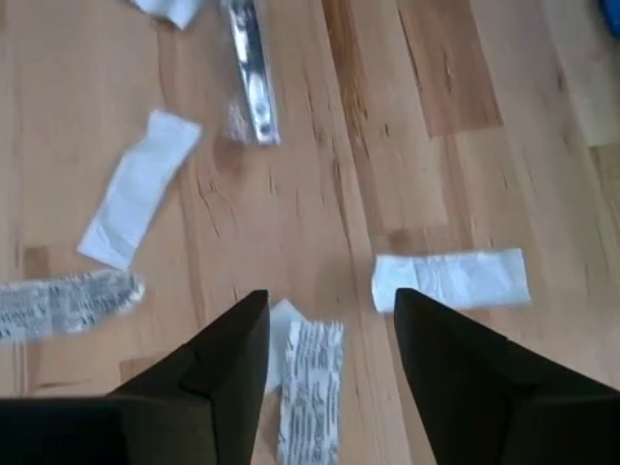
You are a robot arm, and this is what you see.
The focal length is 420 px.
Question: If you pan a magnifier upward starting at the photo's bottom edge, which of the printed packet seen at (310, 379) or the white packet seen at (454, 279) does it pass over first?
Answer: The printed packet

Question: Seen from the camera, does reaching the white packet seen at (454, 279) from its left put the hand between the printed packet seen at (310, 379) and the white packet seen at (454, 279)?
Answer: Yes

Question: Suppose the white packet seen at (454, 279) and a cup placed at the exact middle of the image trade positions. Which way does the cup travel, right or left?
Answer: Right

